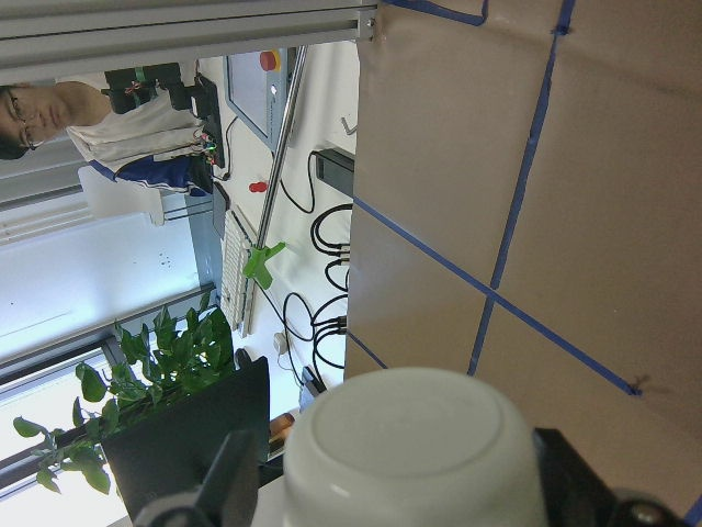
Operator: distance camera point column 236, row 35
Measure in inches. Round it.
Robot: 17in
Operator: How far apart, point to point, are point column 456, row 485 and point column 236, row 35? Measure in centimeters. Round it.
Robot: 43cm
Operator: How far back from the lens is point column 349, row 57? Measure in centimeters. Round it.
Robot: 70cm
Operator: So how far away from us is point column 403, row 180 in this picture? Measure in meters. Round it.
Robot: 0.58m
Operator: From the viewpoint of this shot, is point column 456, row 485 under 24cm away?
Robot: yes
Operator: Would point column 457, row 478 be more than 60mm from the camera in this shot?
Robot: yes
